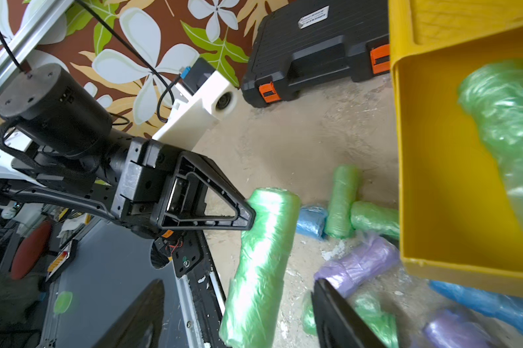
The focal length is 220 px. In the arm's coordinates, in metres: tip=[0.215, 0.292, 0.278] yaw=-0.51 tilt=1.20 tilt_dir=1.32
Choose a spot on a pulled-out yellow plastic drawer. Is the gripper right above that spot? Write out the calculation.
Pulled-out yellow plastic drawer: pixel (470, 17)
Where the gripper would land: (357, 331)
Error right in the picture: about 0.152 m
Error up in the picture: about 0.142 m
Picture right, in the arm's axes = (cos(yaw), sin(yaw)) = (cos(-0.51), sin(-0.51)) = (0.873, -0.488)
Picture up, in the arm's axes = (-sin(yaw), cos(yaw)) = (0.488, 0.873)
Move = error right * picture right + error up * picture up = 0.152 * (0.873, -0.488) + 0.142 * (0.488, 0.873) = (0.202, 0.050) m
Goal = tip + move = (0.215, 0.292) + (0.202, 0.050) = (0.417, 0.342) m
Length of the move = sqrt(0.202^2 + 0.050^2) = 0.208 m
Lined up (within 0.02 m)? 0.208 >= 0.02, so no
